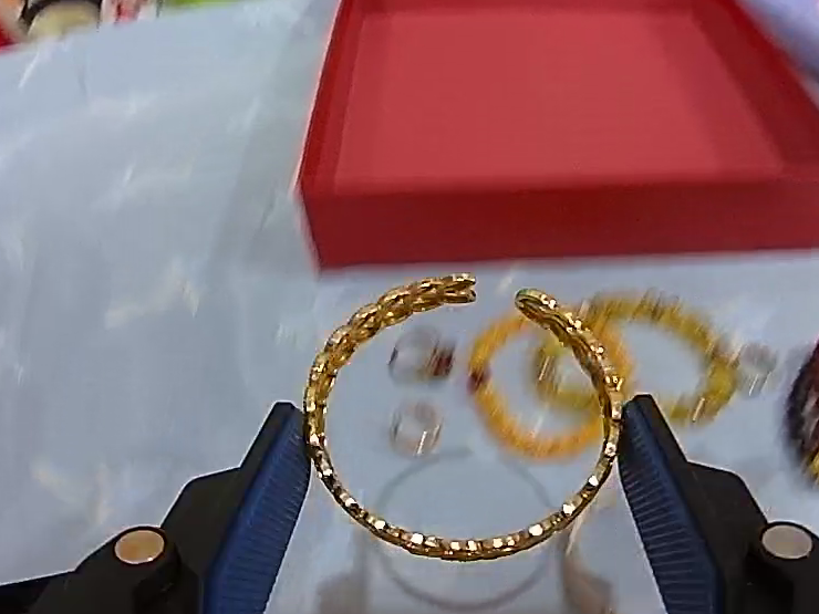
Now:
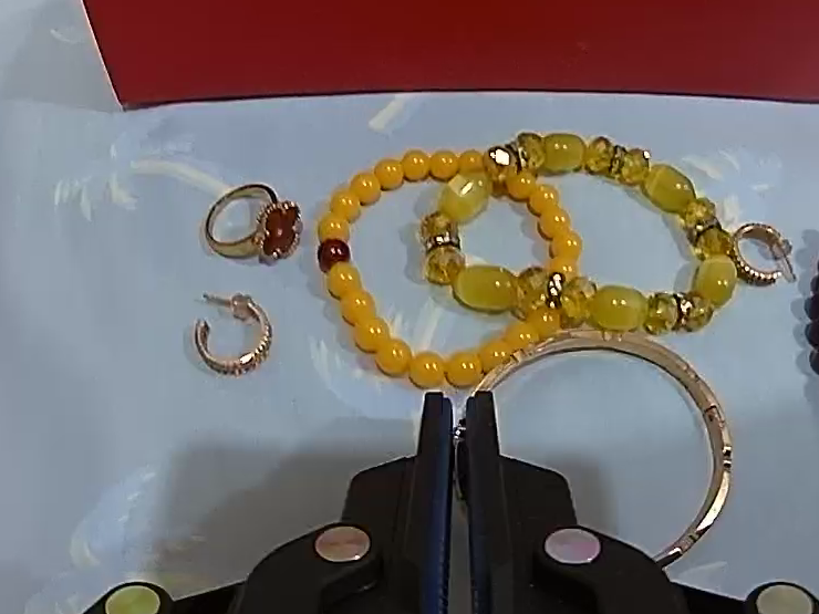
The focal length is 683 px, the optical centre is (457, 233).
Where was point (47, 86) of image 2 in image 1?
[255, 252]
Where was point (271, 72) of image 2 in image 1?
[428, 254]
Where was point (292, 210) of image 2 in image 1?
[450, 349]
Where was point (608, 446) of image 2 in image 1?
hidden
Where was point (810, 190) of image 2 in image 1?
[796, 316]
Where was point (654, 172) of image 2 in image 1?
[683, 316]
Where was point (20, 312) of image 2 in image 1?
[263, 412]
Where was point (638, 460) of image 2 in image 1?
hidden
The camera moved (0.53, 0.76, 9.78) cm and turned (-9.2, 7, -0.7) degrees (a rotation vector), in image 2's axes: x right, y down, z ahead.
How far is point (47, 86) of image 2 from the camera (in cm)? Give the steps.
Same point in image 1: (255, 252)
Lens distortion: too large to triangulate
Depth ≈ 19.0 cm
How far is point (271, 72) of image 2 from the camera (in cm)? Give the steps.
Same point in image 1: (428, 254)
Lens distortion: too large to triangulate
Depth ≈ 18.1 cm
